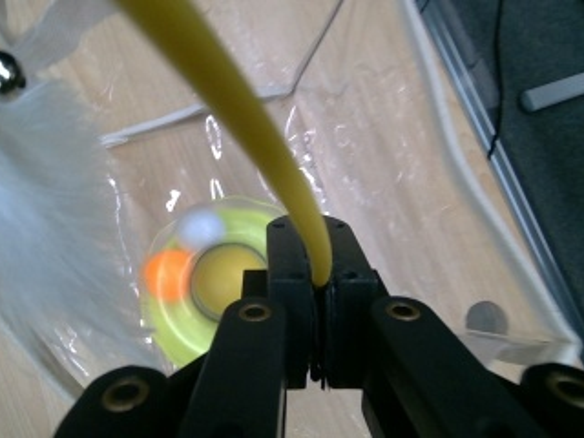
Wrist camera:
[request] Which is the closer of the two, the surface at (322, 72) or the surface at (108, 157)?
[reply] the surface at (108, 157)
[request] What's the distance from my viewpoint to the surface at (6, 42)?
[reply] 32.7 cm
[request] How far is it from the surface at (573, 294) over to the surface at (322, 72)?
[reply] 126.8 cm
